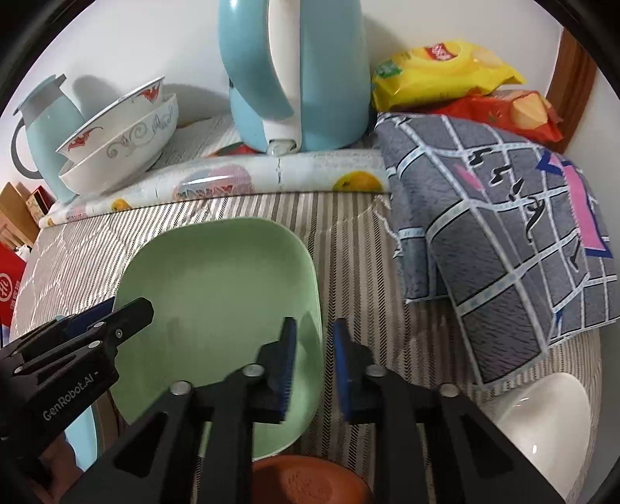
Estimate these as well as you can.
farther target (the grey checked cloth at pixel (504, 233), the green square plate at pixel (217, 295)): The green square plate.
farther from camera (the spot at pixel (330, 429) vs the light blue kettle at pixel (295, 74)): The light blue kettle at pixel (295, 74).
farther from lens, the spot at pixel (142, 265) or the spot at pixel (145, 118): The spot at pixel (145, 118).
